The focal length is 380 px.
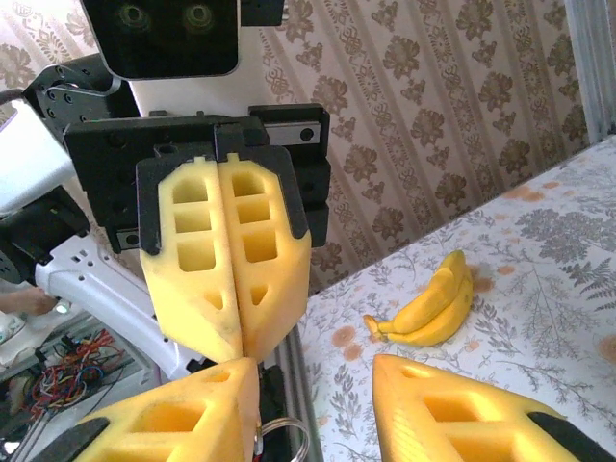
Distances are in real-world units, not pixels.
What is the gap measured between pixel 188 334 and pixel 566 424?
3.61 inches

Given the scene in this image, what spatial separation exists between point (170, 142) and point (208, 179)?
0.099 feet

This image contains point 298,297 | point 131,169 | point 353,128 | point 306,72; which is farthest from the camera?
point 353,128

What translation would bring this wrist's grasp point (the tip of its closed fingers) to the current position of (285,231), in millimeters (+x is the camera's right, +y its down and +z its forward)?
(-9, -35, 24)

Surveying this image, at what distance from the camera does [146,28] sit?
0.116m

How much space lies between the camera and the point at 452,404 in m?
0.072

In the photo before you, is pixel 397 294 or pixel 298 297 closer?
pixel 298 297

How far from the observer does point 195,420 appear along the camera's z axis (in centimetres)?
7.3

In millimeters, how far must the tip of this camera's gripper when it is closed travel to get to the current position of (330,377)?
446

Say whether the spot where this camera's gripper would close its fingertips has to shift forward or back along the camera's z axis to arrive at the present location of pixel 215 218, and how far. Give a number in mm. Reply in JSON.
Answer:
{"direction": "forward", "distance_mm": 22}

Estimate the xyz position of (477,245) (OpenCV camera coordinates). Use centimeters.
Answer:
(26.5, 2.4, 59.4)

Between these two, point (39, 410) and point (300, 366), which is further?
point (39, 410)

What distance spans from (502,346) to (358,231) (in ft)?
1.242

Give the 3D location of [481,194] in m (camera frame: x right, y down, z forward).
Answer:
(0.351, -0.073, 0.768)

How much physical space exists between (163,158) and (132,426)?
0.089 m

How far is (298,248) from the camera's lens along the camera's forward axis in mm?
115

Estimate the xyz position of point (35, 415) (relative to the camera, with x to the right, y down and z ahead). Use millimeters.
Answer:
(-597, 399, 805)

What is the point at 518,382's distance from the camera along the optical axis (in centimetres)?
38.1

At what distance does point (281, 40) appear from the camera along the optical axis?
2.014 ft

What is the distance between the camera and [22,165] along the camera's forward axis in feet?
0.961

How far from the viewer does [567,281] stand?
0.455 meters

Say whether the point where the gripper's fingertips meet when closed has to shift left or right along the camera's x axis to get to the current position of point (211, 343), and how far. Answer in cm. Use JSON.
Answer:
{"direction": "left", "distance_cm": 2.9}

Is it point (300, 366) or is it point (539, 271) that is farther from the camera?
point (300, 366)

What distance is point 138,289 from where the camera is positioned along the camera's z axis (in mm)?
410

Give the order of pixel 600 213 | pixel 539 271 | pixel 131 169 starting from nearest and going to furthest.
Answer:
pixel 131 169, pixel 539 271, pixel 600 213

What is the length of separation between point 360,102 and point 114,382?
2.463ft

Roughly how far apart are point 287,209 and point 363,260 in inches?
26.54
